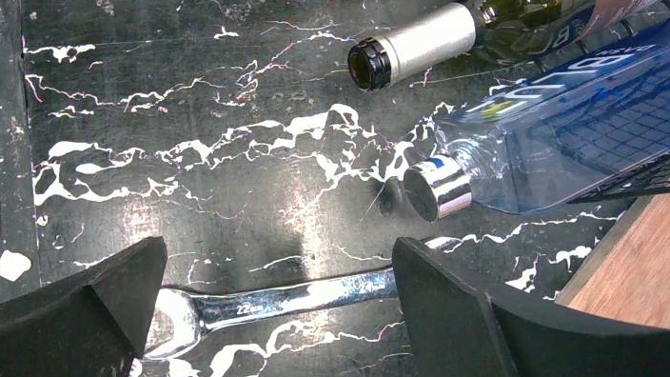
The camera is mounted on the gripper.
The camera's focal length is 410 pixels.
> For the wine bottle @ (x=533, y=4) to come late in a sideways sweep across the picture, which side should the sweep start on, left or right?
left
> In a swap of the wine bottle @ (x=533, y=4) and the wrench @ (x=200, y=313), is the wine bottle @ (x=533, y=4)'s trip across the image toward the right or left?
left
